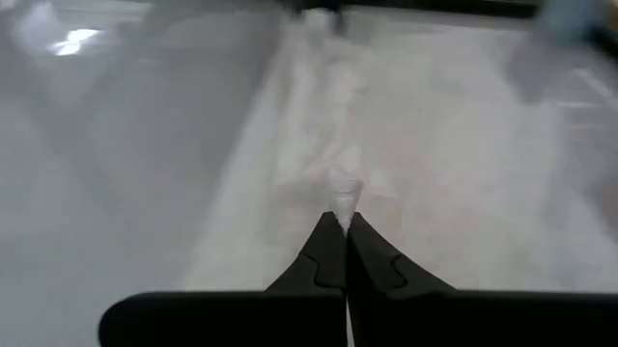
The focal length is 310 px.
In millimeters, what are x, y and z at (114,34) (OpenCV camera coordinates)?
(-179, -129, 284)

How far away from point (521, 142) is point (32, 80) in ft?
1.224

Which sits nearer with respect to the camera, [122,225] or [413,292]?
[413,292]

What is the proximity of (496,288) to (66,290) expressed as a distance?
0.205 metres

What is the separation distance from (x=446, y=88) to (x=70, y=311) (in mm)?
303

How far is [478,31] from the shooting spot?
37.4cm

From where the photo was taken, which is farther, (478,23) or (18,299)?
(478,23)

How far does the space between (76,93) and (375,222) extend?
0.229m

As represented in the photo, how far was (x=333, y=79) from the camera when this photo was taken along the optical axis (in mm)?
266

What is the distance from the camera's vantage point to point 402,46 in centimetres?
32.3

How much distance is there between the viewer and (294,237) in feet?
0.544

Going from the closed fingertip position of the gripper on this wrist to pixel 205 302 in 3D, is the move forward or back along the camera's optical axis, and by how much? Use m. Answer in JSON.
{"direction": "back", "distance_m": 0.075}

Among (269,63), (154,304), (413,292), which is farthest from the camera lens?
(269,63)

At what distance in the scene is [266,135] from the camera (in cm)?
21.5

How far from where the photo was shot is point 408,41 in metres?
0.333

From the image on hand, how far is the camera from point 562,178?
0.718 ft

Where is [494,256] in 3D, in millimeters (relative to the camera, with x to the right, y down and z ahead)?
(103, 46, 172)

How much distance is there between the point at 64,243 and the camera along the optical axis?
0.151 meters

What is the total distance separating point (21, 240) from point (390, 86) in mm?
266

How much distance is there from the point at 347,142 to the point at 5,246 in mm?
192

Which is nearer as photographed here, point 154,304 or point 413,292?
point 154,304

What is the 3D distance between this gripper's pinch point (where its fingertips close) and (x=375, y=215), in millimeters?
79

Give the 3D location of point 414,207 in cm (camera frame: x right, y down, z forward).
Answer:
(6.4, 2.0, 18.9)

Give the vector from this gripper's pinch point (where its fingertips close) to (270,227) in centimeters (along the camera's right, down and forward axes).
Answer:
(-3.1, 1.0, 5.9)

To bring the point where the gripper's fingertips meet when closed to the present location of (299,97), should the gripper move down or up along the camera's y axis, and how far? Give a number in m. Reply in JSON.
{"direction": "up", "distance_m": 0.079}

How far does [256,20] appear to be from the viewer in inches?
13.03

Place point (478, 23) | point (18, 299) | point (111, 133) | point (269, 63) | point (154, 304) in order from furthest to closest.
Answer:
point (478, 23) → point (269, 63) → point (111, 133) → point (18, 299) → point (154, 304)
